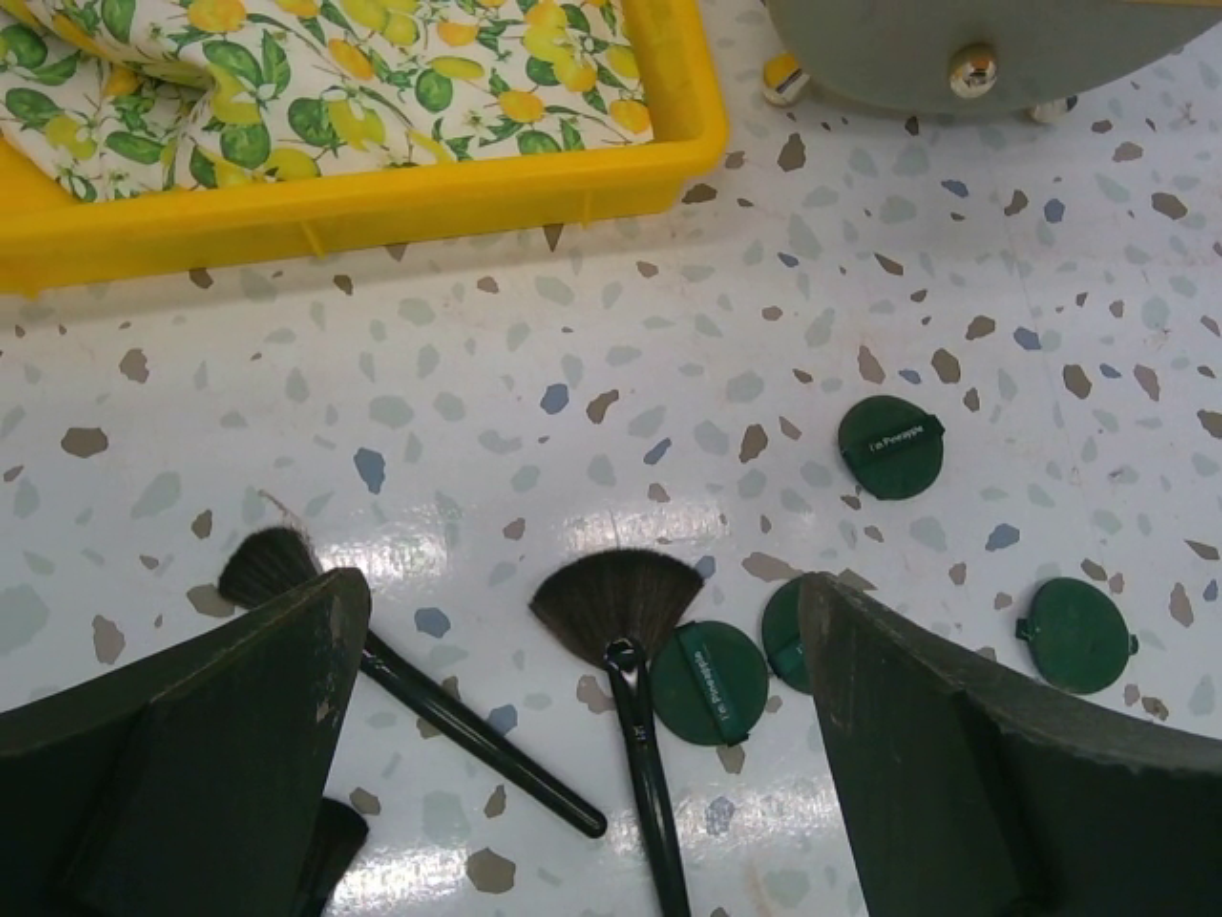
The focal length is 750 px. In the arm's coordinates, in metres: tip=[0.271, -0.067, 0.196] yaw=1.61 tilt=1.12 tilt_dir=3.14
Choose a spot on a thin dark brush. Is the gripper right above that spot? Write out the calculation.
Thin dark brush: pixel (617, 593)
Going straight down, the gripper lands at: (565, 632)
Offset right in the image ≈ 0.022 m
Offset up in the image ≈ 0.016 m
Image right, in the arm's axes = (cos(yaw), sin(yaw)) = (cos(1.61), sin(1.61)) = (-0.039, 0.999)
Image up, in the arm's axes = (-sin(yaw), cos(yaw)) = (-0.999, -0.039)
Move = offset right · image right + offset up · image up = 0.022 · (-0.039, 0.999) + 0.016 · (-0.999, -0.039) = (-0.017, 0.021) m
Target = tip + move = (0.271, -0.067) + (-0.017, 0.021) = (0.254, -0.046) m
Distance to move = √((-0.017)² + 0.021²) = 0.027 m
Lined up (within 0.02 m)? 0.027 ≥ 0.02, so no
